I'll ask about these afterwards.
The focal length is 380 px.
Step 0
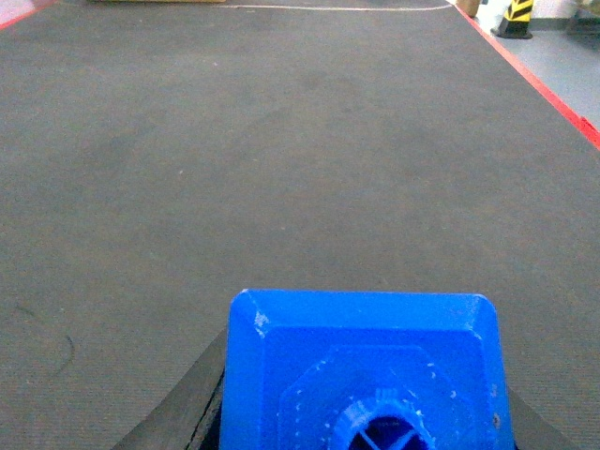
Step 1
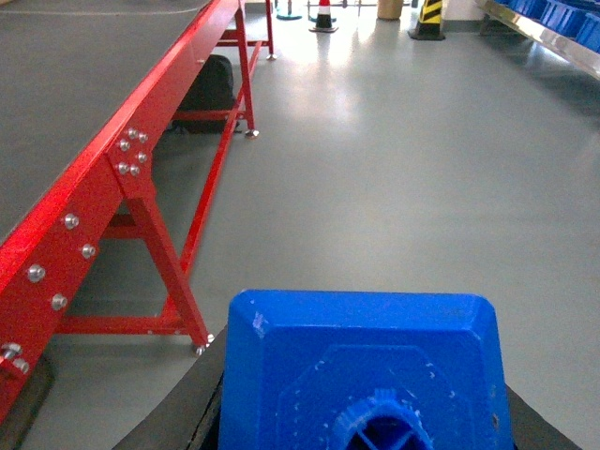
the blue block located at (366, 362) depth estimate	2.4 inches
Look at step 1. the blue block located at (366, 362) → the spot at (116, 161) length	26.6 inches
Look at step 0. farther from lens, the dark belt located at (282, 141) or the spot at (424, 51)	the spot at (424, 51)
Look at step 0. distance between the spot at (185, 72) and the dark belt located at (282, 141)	14.4 inches
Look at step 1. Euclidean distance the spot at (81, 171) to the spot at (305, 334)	23.3 inches
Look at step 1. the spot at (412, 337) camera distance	2.4 inches
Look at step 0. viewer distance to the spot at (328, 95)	28.5 inches
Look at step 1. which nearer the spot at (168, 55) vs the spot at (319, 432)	the spot at (319, 432)
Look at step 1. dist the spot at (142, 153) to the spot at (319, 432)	29.7 inches
